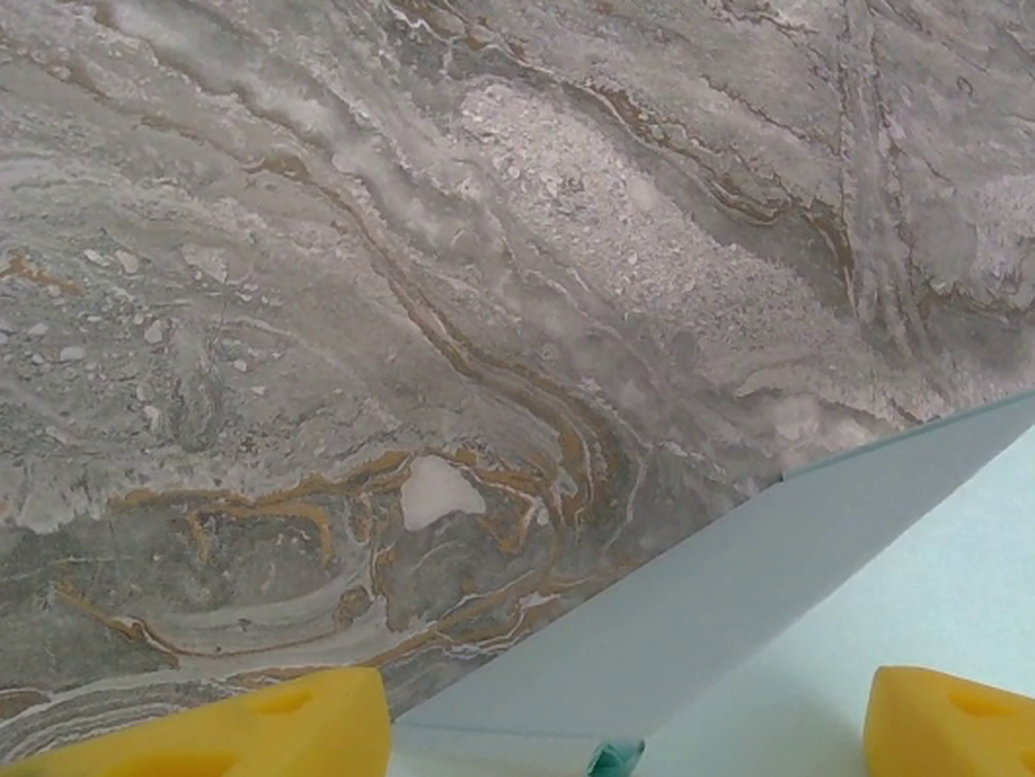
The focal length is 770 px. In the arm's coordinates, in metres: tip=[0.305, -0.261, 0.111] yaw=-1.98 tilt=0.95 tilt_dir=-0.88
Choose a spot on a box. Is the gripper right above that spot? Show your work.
Box: at (899, 578)
Where the gripper would land: (624, 711)
Offset right in the picture ≈ 0.044 m
Offset up in the picture ≈ 0.018 m
Picture right, in the arm's axes = (cos(yaw), sin(yaw)) = (cos(-1.98), sin(-1.98)) = (-0.398, -0.917)
Picture up, in the arm's axes = (-sin(yaw), cos(yaw)) = (0.917, -0.398)
Move = offset right × picture right + offset up × picture up = 0.044 × (-0.398, -0.917) + 0.018 × (0.917, -0.398) = (-0.001, -0.048) m
Goal = tip + move = (0.305, -0.261) + (-0.001, -0.048) = (0.304, -0.309) m
Distance to move = √((-0.001)² + (-0.048)²) = 0.048 m
Lined up (within 0.02 m)? 0.048 ≥ 0.02, so no
